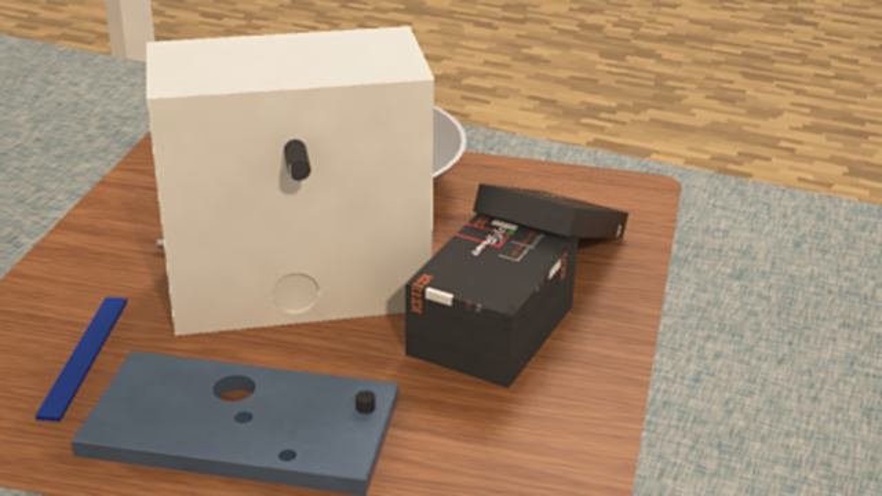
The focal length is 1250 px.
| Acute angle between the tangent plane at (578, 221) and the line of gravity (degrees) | 2° |
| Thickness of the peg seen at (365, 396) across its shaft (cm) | 1 centimetre |
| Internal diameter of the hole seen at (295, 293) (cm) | 3 centimetres |
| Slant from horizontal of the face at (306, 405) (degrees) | 0° |
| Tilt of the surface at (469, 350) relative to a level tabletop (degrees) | 90° |
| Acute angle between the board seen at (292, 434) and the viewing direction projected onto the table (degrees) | 80° |
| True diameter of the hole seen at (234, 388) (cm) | 2 centimetres |
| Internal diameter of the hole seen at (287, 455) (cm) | 1 centimetre |
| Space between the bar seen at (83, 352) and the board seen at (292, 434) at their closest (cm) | 2 centimetres |
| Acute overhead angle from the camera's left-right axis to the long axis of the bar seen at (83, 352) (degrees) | 84° |
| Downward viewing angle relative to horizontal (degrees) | 31° |
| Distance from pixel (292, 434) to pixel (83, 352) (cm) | 15 centimetres |
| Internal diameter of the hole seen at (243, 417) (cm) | 1 centimetre |
